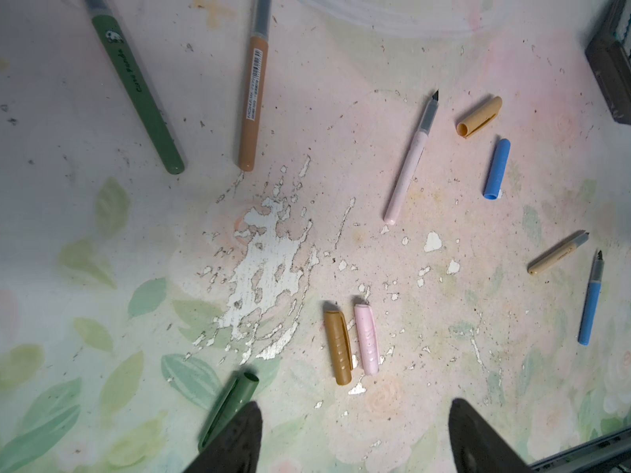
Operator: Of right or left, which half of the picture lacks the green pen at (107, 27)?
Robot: Right
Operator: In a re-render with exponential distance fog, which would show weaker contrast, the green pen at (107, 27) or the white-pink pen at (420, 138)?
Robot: The white-pink pen
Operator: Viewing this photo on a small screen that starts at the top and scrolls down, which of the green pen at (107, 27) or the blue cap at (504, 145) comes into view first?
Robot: The green pen
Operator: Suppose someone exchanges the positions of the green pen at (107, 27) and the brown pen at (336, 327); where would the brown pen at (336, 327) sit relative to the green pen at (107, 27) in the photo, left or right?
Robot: Left
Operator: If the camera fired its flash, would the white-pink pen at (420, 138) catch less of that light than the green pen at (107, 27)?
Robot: Yes
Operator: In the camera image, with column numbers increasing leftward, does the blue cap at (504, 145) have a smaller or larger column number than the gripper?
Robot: Smaller
